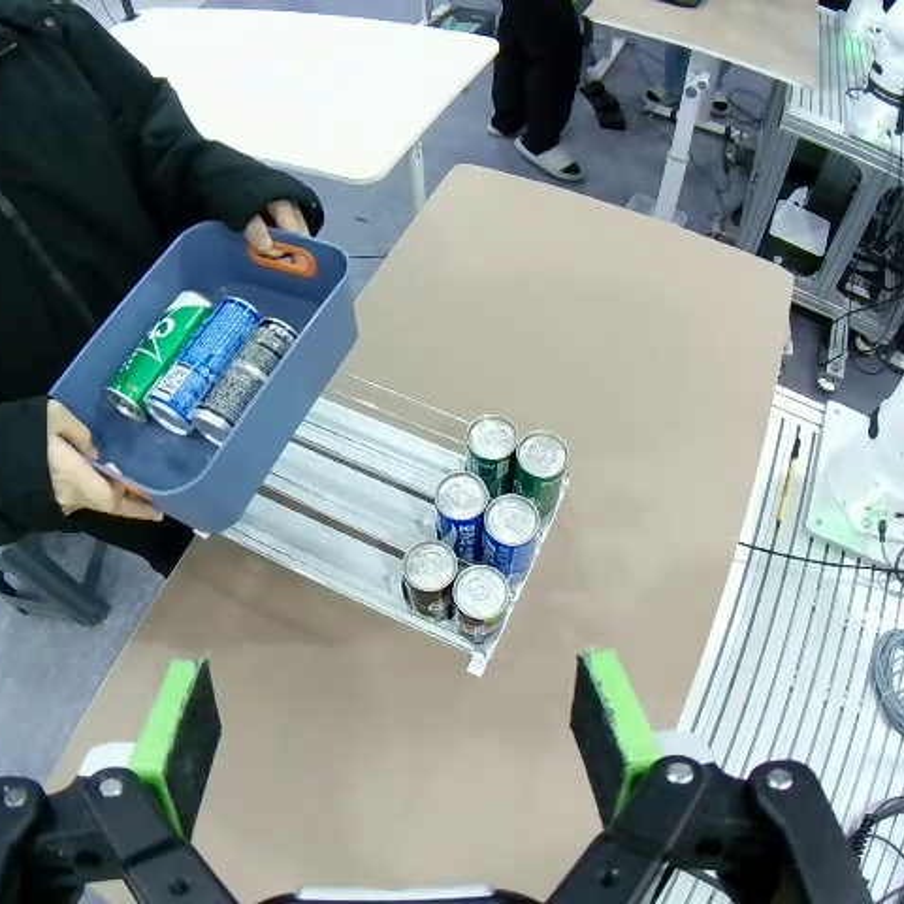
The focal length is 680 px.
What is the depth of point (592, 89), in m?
2.501
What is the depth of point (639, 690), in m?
0.668
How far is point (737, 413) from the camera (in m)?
0.819
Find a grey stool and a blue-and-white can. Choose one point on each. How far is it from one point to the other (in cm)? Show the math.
Grey stool: at (44, 588), depth ≈ 146.6 cm
Blue-and-white can: at (208, 356), depth ≈ 59.9 cm
Gap across the image ≈ 79.6 cm
Depth gap = 146.6 - 59.9 = 86.7 cm
Total distance = √(gap across the image² + depth gap²) = √(79.6² + 86.7²) = 117.7 cm
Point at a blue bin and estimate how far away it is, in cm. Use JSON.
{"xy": [198, 481], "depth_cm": 51.5}
